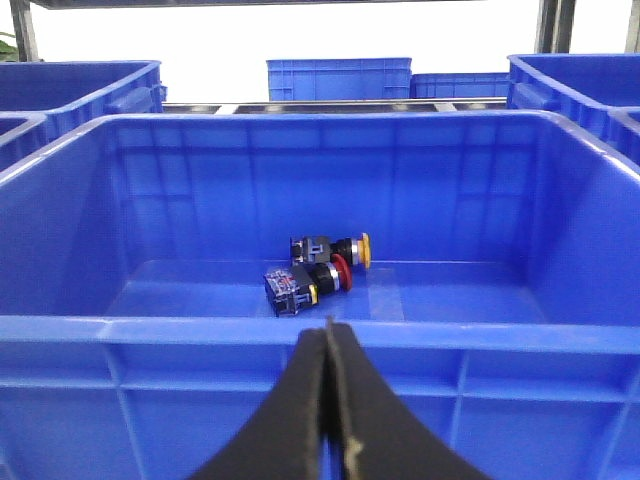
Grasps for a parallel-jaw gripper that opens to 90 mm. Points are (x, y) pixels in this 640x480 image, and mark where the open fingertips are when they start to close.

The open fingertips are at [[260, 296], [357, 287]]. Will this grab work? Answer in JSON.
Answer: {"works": true}

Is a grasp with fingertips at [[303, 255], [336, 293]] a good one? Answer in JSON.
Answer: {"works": false, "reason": "blocked"}

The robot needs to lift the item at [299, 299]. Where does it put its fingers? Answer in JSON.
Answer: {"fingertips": [[261, 297], [355, 279]]}

